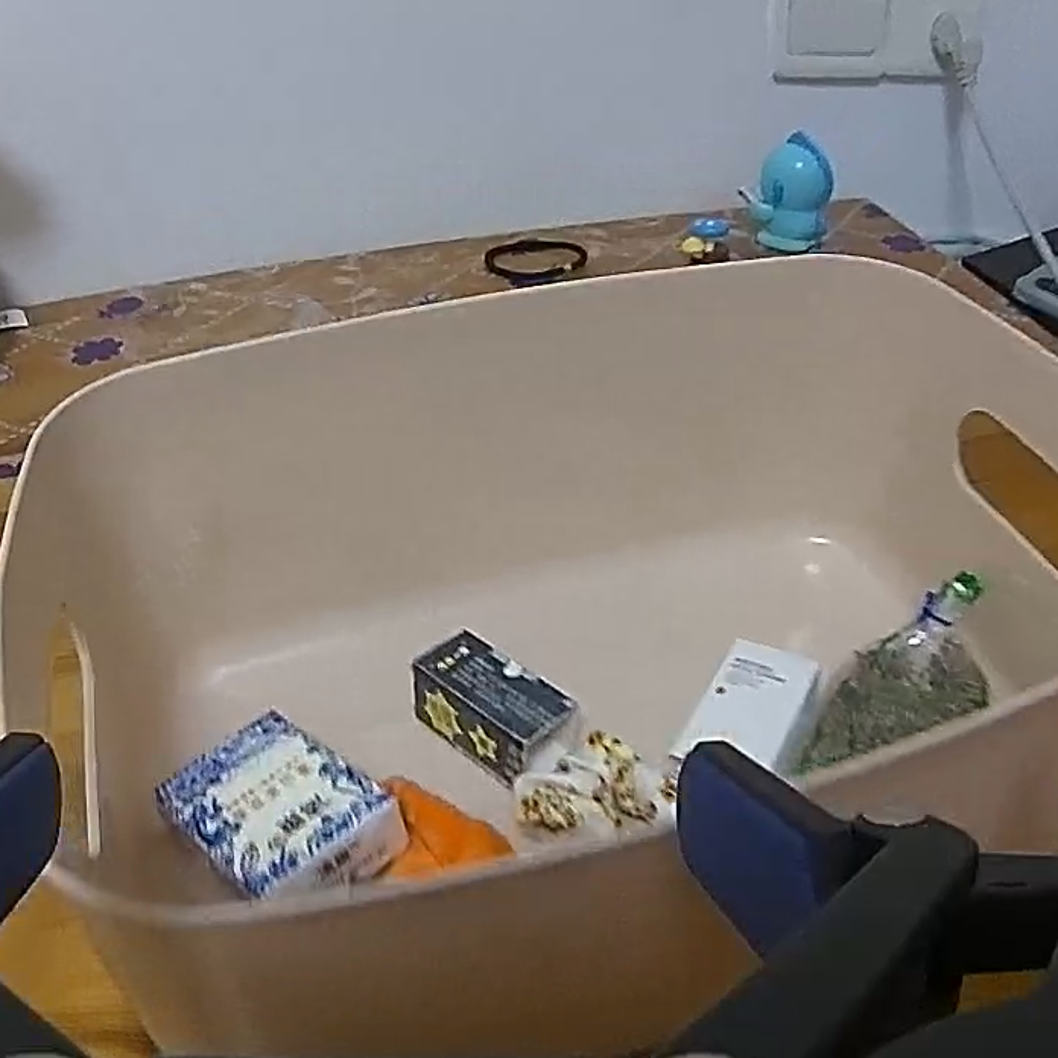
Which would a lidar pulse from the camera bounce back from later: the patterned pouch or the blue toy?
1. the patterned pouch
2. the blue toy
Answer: 2
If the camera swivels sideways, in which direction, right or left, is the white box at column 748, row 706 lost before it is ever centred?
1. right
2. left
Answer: 2
